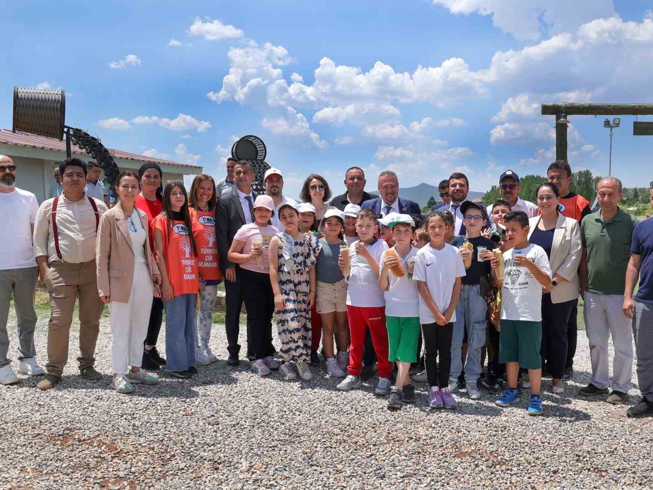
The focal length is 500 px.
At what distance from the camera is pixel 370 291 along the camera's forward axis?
4759 mm

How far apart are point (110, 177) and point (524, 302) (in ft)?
33.1

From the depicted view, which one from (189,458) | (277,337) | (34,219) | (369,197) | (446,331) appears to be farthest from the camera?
(277,337)

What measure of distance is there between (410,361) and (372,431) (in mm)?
786

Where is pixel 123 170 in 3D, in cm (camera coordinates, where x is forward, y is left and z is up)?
(494, 199, 73)

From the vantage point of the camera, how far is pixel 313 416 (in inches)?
168

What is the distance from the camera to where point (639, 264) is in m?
4.45

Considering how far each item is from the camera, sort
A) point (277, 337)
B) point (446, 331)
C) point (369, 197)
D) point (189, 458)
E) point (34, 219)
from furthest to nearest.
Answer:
1. point (277, 337)
2. point (369, 197)
3. point (34, 219)
4. point (446, 331)
5. point (189, 458)

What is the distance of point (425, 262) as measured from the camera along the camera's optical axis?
4445 millimetres

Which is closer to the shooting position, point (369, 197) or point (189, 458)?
point (189, 458)

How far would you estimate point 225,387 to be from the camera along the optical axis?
5048 millimetres

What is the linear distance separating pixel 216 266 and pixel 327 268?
51.4 inches

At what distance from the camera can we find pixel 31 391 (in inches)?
191

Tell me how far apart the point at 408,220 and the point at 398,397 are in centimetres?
159

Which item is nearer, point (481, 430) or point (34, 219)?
point (481, 430)

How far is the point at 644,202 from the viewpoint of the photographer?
72454mm

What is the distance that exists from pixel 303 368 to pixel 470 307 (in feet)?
6.03

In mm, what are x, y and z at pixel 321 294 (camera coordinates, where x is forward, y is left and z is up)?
(5254, 52, -527)

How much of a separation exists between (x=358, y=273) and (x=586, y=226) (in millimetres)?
2349

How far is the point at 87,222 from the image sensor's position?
16.3 ft

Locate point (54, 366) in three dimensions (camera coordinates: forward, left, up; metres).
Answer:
(5.03, 2.70, -1.21)

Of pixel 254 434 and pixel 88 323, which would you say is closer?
pixel 254 434

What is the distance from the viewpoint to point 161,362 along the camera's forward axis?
5.80 meters
